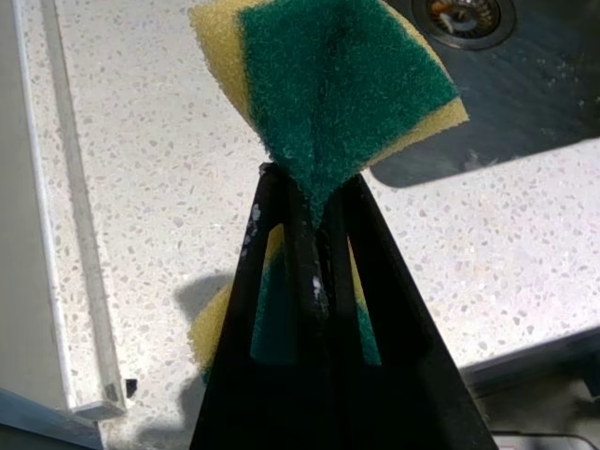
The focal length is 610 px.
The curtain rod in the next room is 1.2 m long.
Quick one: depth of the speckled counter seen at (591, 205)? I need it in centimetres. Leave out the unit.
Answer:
33.9
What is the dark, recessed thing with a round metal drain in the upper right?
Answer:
A kitchen sink.
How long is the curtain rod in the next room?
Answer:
1.2 m.
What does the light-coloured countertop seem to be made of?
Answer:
It seems to be made of speckled stone or a stone-like composite.
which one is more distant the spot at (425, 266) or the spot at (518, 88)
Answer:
spot at (518, 88)
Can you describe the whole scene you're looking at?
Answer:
My black gripper is holding a green and yellow sponge above a pale speckled counter. Another sponge of the same colours is partly visible behind the gripper's fingers. A dark sink with a round drain is at the upper right.
